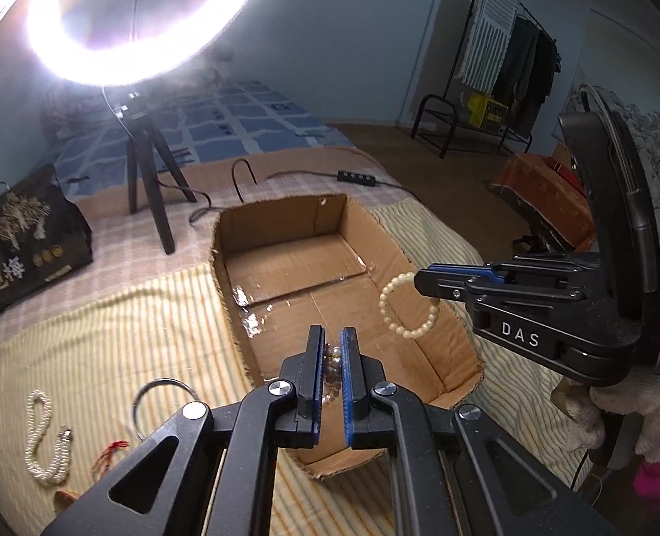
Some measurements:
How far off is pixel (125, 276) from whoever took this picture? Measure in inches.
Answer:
10.4 in
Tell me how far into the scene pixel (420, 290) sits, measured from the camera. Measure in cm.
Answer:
18.4 cm
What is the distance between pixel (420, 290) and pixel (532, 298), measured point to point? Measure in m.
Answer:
0.088 m
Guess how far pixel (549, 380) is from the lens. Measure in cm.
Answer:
25.9 cm
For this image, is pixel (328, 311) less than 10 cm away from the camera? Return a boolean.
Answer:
false
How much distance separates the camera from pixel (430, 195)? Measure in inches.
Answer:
48.8 in
